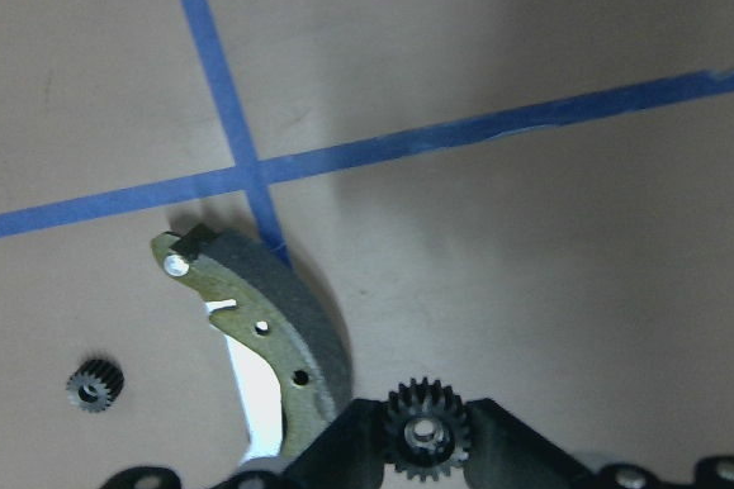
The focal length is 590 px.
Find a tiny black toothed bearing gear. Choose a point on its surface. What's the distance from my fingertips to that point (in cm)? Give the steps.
Where the fingertips would meet: pixel (420, 420), depth ≈ 16.0 cm
Tiny black toothed bearing gear: pixel (426, 417), depth ≈ 14.2 cm
Forward = object depth − fingertip depth = 14.2 − 16.0 = -1.8 cm
Right of the fingertips ≈ 0.0 cm
Down from the fingertips ≈ -0.7 cm
Total distance = √(forward² + right² + down²) = √((-1.8)² + 0.0² + (-0.7)²) = 1.9 cm
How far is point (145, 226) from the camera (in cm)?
24.5
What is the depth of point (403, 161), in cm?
22.6
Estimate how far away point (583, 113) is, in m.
0.215
